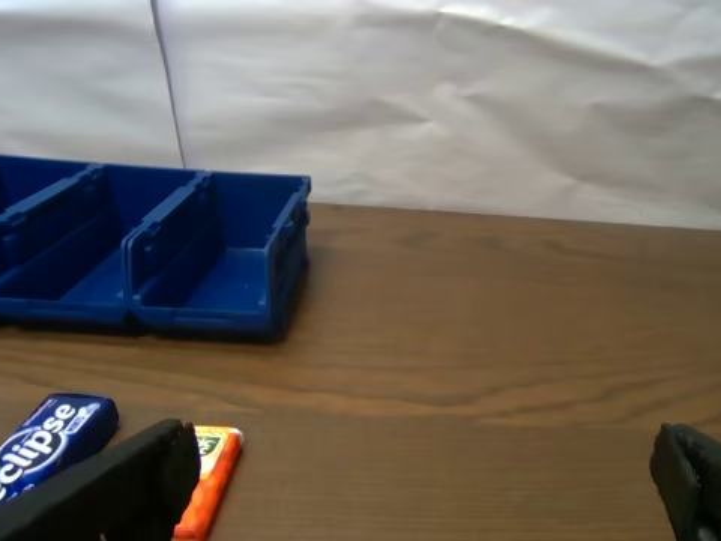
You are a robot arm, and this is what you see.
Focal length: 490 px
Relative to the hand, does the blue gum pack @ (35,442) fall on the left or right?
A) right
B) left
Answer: B
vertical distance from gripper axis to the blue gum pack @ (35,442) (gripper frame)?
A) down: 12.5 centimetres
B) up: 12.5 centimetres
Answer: A
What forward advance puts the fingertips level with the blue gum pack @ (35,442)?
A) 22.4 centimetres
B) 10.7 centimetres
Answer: B
